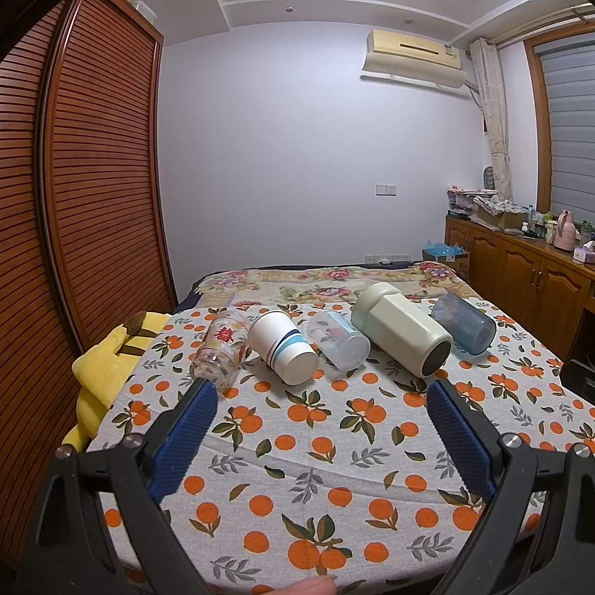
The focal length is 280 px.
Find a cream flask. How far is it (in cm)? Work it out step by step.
Position in the image: (401, 334)
Opposite edges: (383, 350), (419, 307)
Size in the image = √((419 - 383)² + (350 - 307)²) = 56 px
Physical size ≈ 7.5 cm
Distance from the camera = focal length × physical size / size in the image = 280 × 7.5 / 56 = 37.5 cm
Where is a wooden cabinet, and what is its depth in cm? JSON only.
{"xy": [545, 284], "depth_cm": 122.9}
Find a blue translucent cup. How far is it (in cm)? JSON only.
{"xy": [463, 323], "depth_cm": 38.7}
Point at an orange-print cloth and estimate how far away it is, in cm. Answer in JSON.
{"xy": [316, 440], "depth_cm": 26.3}
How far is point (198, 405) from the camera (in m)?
0.095
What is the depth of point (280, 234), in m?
2.228
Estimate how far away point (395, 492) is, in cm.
20.2
